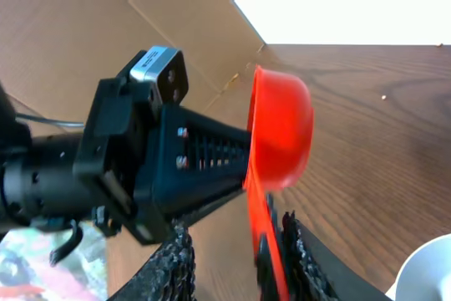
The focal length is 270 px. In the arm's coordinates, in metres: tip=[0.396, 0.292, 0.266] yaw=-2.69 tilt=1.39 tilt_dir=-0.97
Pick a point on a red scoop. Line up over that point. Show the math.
Red scoop: pixel (282, 125)
Going straight down, the gripper lands: below the picture
Error right in the picture ≈ 0.030 m
Error up in the picture ≈ 0.049 m
Picture right, in the arm's axes = (cos(yaw), sin(yaw)) = (cos(-2.69), sin(-2.69)) = (-0.900, -0.436)
Picture up, in the arm's axes = (-sin(yaw), cos(yaw)) = (0.436, -0.900)
Move = error right * picture right + error up * picture up = 0.030 * (-0.900, -0.436) + 0.049 * (0.436, -0.900) = (-0.006, -0.057) m
Goal = tip + move = (0.396, 0.292) + (-0.006, -0.057) = (0.390, 0.235) m
Length of the move = sqrt((-0.006)^2 + (-0.057)^2) = 0.057 m
Already lined up (within 0.02 m)? 0.057 >= 0.02, so no
